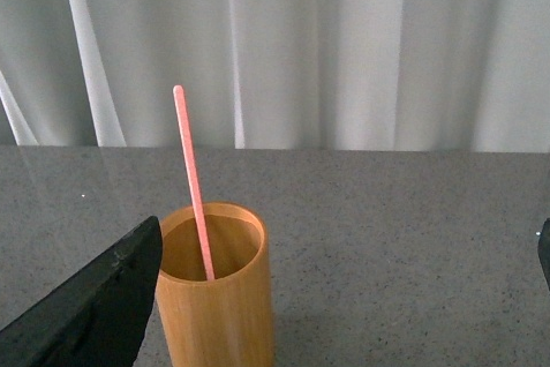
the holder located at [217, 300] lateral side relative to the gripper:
Left.
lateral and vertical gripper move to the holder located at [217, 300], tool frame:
Left by 6.2 cm / down by 16.6 cm.
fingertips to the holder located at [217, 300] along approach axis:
11.6 cm.
